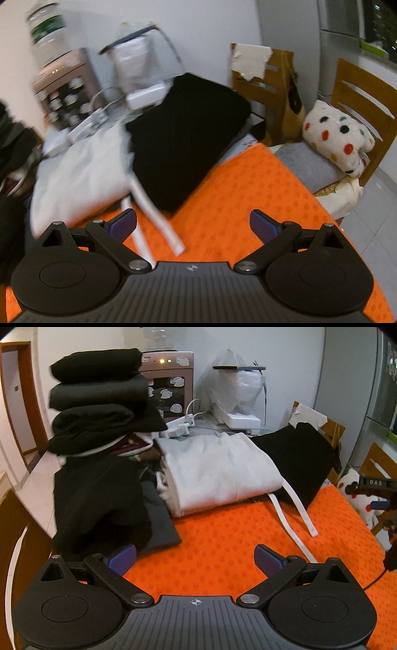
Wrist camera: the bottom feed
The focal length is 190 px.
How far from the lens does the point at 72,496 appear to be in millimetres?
254

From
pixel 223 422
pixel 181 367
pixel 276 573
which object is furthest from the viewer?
pixel 223 422

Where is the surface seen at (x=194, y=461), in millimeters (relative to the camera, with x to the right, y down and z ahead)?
(-6, -85, 415)

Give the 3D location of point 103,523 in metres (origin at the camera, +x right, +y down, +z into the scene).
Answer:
(-0.124, 0.032, 0.225)

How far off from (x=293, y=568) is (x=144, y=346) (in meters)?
0.94

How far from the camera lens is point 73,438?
0.31 metres

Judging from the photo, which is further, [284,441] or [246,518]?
[284,441]

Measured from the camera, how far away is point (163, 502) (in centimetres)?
37.9

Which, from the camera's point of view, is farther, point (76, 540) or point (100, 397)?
point (100, 397)

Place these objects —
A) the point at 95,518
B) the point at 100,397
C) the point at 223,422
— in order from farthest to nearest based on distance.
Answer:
the point at 223,422 > the point at 100,397 > the point at 95,518

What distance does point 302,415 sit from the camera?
102.1 centimetres

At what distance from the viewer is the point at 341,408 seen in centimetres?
90.0

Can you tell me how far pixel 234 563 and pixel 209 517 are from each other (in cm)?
12.0

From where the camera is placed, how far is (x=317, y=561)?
1.049 ft

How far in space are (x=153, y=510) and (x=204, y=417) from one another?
27.71 inches

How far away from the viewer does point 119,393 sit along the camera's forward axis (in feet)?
0.96

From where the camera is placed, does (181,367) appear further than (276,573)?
Yes

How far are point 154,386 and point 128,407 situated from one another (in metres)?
0.46

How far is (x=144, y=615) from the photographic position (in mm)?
51

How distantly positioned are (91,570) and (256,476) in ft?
1.28

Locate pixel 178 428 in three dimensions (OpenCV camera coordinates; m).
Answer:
(-0.069, -0.270, 0.669)

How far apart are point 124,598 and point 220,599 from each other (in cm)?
3.6

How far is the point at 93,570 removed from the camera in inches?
2.99
